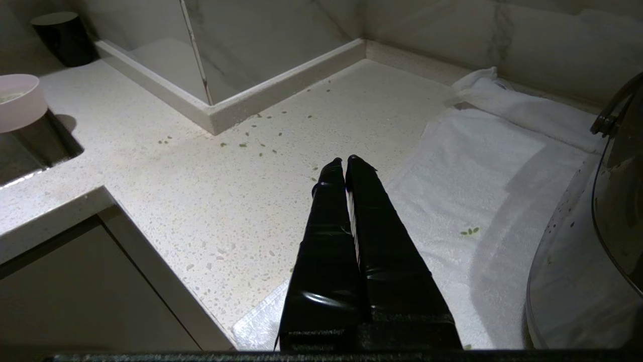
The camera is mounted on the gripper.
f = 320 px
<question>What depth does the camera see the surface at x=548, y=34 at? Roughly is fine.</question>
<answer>Maybe 512 mm.</answer>
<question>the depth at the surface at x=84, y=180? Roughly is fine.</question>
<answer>473 mm, roughly.</answer>
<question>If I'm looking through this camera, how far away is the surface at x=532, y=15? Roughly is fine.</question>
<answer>Roughly 514 mm from the viewpoint.</answer>
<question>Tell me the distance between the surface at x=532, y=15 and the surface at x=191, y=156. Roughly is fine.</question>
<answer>That's roughly 581 mm.</answer>
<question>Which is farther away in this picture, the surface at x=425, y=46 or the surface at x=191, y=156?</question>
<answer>The surface at x=425, y=46 is further.</answer>
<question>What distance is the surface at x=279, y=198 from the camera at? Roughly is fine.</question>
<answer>Roughly 434 mm.</answer>
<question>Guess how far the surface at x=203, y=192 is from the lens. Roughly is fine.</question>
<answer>It's 448 mm away.</answer>
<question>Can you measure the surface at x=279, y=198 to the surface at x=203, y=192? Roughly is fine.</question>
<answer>roughly 105 mm</answer>
